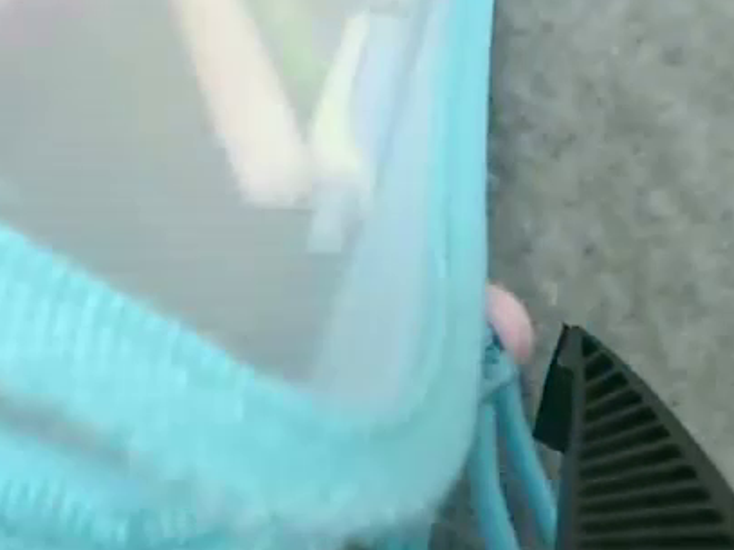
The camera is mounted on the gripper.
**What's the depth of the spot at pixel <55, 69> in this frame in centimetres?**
17.1

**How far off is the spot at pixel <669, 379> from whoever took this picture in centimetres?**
19.4

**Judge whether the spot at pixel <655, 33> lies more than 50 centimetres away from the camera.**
no

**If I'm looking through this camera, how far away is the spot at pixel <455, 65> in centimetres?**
18.8

